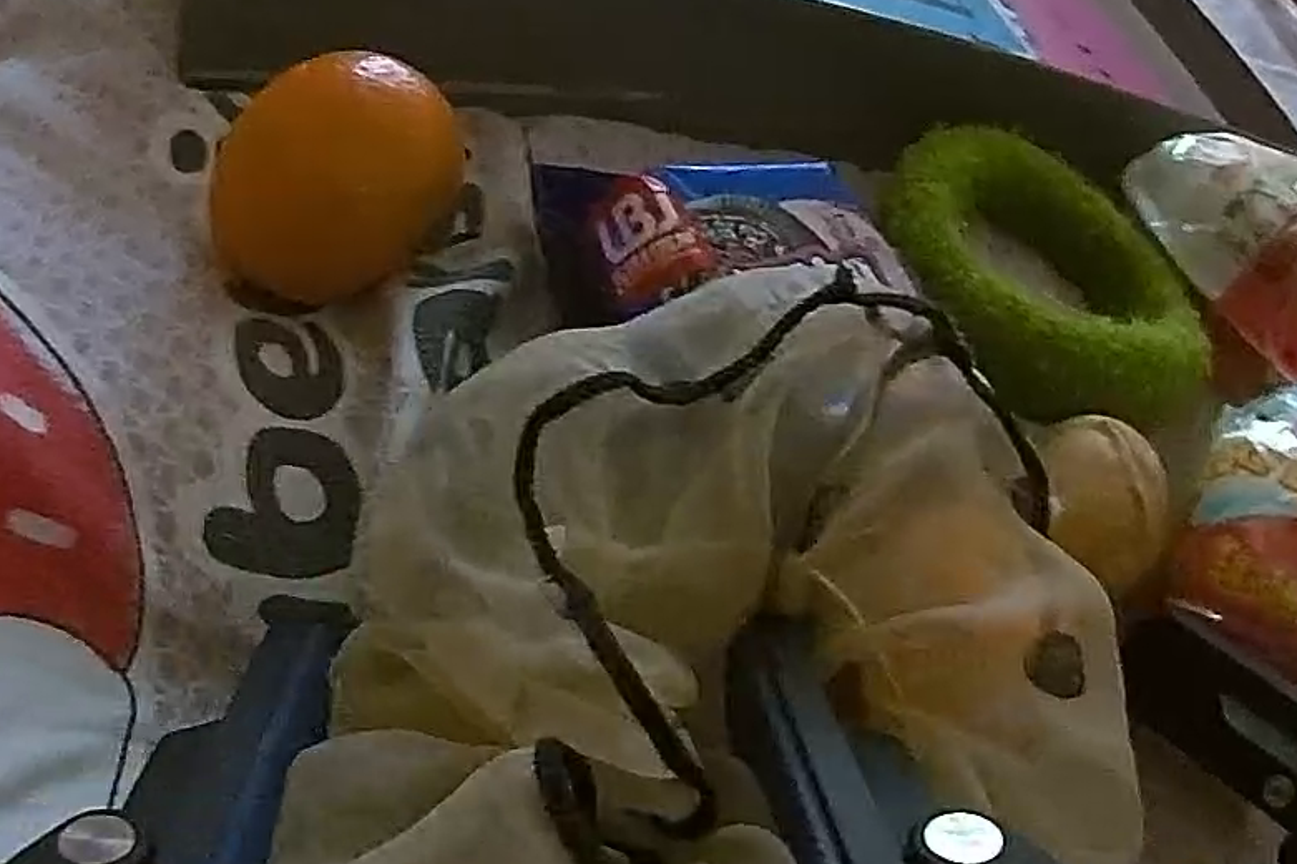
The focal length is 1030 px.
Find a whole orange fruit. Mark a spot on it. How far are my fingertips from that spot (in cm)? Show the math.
Where the fingertips would meet: at (541, 646), depth ~ 13.1 cm
Whole orange fruit: at (341, 163), depth ~ 13.5 cm
Ahead = object depth - fingertip depth = 13.5 - 13.1 = 0.4 cm
Right of the fingertips ~ -2.7 cm
Down from the fingertips ~ -6.4 cm
Distance = sqrt(ahead**2 + right**2 + down**2) = sqrt(0.4**2 + (-2.7)**2 + (-6.4)**2) = 7.0 cm
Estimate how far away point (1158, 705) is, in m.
0.138
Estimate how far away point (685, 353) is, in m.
0.115
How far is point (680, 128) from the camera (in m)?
0.201
